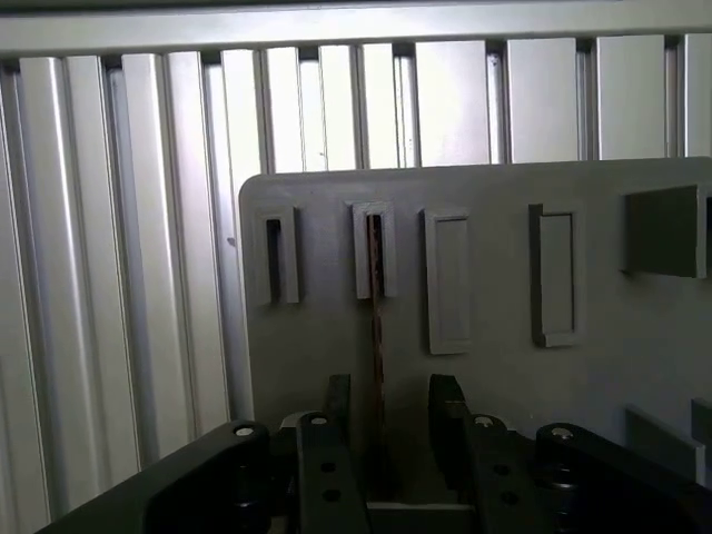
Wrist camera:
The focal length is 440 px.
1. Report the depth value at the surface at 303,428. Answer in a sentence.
The z-distance from the camera to the surface at 303,428 is 4.2 inches.
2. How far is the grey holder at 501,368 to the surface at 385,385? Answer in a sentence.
distance from the grey holder at 501,368 to the surface at 385,385 is roughly 2.0 inches
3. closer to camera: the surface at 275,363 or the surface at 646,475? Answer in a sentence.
From the camera's viewpoint, the closer of the surface at 275,363 and the surface at 646,475 is the surface at 646,475.
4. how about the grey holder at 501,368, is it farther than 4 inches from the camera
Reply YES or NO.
YES
